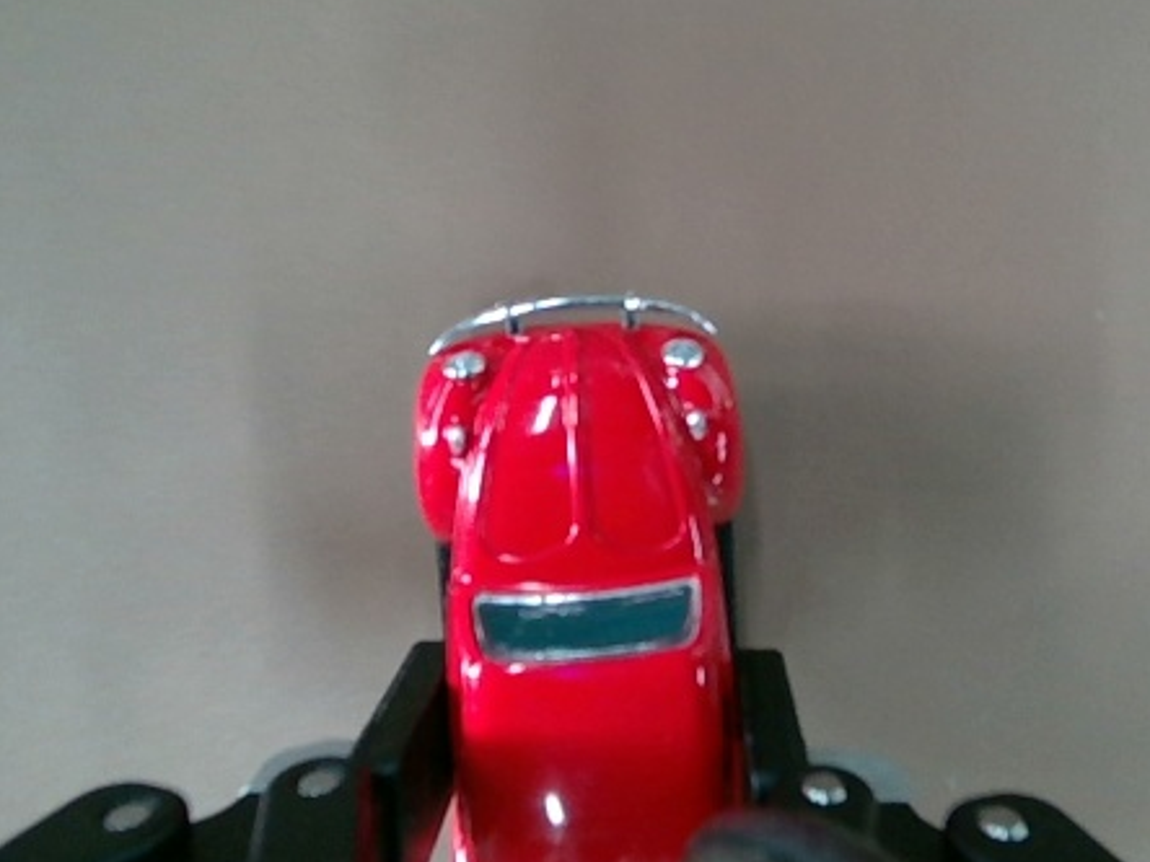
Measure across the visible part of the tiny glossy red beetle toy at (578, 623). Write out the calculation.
Actual size ≈ 3.8 cm
Edges: (446, 623), (729, 623)
Size in the image = 729 - 446 = 283 px
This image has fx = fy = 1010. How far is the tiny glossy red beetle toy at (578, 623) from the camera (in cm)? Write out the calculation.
Distance = focal length · actual size / size in the image = 1010 · 3.8 / 283 = 13.6 cm
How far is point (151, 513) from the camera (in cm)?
17.6
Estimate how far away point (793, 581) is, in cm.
18.9
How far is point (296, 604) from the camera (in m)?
0.179
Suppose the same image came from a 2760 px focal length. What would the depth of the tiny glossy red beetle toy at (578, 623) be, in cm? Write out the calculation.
Distance = focal length · actual size / size in the image = 2760 · 3.8 / 283 = 37.1 cm
